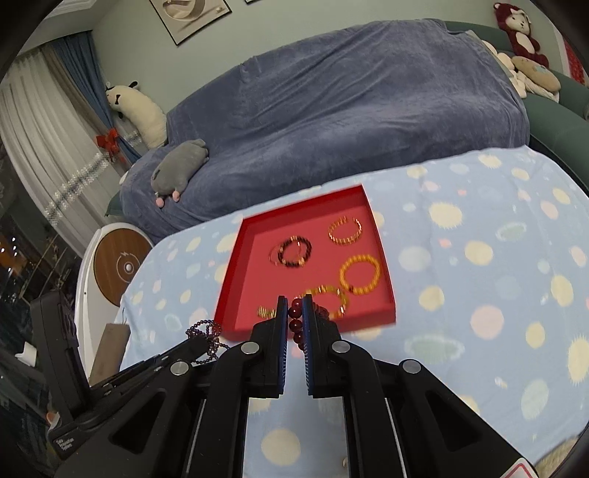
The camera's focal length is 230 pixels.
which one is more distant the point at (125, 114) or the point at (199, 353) The point at (125, 114), it's more distant.
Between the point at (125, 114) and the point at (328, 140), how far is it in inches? My estimate is 69.8 in.
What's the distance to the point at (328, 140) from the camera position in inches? 33.1 in or so.
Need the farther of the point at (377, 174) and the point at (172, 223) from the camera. The point at (172, 223), it's more distant.
